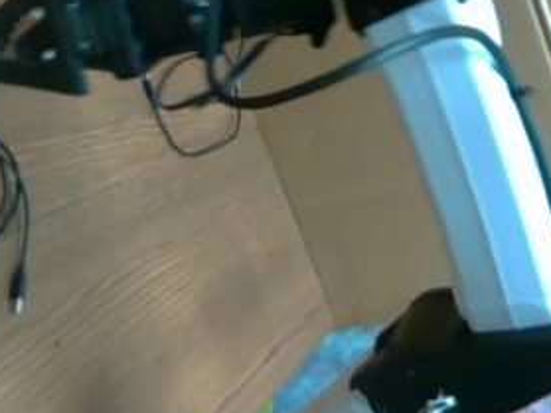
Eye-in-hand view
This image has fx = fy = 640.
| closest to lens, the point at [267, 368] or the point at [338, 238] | The point at [267, 368] |
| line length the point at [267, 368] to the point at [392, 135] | 38.4 cm |
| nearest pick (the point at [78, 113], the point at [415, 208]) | The point at [78, 113] |
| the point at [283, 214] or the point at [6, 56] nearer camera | The point at [6, 56] |
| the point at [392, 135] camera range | 97.5 cm |
